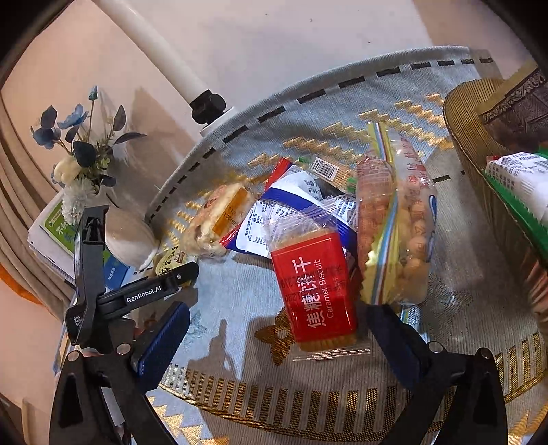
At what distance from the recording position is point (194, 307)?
7.92 inches

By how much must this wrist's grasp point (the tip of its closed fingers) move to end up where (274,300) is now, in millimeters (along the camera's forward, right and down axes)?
(25, -1, 8)

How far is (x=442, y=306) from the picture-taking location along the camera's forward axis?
0.278 ft

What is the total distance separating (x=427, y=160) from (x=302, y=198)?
137 millimetres

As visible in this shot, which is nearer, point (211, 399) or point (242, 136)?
point (211, 399)

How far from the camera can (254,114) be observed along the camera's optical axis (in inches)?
6.43

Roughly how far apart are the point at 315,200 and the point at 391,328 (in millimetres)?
82

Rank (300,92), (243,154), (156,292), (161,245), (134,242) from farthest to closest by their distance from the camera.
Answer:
1. (161,245)
2. (134,242)
3. (243,154)
4. (156,292)
5. (300,92)

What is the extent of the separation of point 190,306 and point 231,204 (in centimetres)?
11.4

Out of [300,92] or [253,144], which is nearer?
[300,92]

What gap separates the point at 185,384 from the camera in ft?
0.460

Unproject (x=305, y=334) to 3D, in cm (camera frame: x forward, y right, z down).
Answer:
(10.4, 1.7, 5.0)

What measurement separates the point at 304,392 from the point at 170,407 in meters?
0.130

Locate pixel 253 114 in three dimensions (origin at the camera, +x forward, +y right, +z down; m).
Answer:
(0.164, -0.018, -0.113)

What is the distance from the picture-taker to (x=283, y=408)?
96mm

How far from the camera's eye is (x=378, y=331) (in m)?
0.085

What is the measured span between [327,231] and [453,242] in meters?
0.089

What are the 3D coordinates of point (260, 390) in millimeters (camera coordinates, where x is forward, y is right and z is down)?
(112, -9, 96)

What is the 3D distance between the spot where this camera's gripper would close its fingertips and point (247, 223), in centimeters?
5.6

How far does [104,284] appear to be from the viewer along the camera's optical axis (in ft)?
0.469

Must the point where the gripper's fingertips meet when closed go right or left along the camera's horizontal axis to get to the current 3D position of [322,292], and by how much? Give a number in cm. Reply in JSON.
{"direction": "right", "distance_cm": 2.3}

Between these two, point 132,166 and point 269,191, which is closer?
point 269,191

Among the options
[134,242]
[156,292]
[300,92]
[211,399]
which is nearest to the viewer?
[211,399]

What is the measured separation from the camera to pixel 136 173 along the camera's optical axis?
347mm

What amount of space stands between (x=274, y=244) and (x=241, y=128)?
124 millimetres

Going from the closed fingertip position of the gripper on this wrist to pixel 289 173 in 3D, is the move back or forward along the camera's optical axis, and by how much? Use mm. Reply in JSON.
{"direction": "forward", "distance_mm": 22}

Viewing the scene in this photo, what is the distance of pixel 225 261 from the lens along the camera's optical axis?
212 mm
